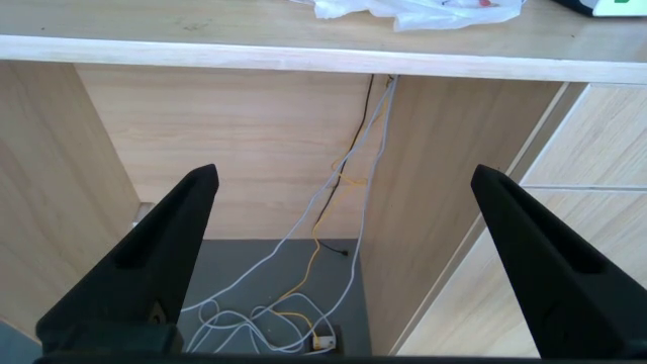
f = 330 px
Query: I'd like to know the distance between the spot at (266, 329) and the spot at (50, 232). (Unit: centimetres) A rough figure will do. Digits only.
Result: 62
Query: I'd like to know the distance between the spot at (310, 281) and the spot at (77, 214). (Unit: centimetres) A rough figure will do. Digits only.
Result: 68
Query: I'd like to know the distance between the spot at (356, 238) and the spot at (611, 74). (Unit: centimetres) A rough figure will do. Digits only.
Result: 98
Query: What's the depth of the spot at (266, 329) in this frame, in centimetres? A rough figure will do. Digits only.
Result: 102
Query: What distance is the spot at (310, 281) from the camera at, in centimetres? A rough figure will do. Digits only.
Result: 111
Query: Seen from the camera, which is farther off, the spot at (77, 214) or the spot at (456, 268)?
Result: spot at (77, 214)
